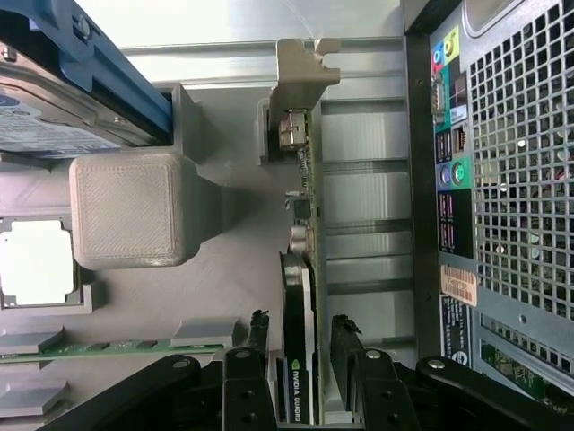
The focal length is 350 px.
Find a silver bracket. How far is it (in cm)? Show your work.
Location: (303, 78)
Edges: (278, 83), (337, 83)
Span in the image = 337 - 278 = 59 px
Actual span: about 1.8 cm
Depth = focal length * actual span / span in the image = 350 * 1.8 / 59 = 10.7 cm
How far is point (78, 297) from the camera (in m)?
0.209
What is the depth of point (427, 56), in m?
0.212
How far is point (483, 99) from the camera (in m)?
0.167
